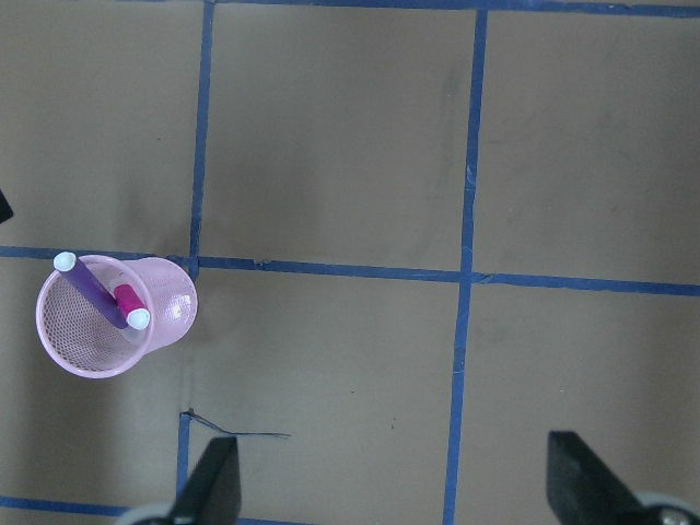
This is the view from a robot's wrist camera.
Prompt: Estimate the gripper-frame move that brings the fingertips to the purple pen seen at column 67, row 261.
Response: Left: 0.179 m, up: 0.043 m, forward: 0.141 m.

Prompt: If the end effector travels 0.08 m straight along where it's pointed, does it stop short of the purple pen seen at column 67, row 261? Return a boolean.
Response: True

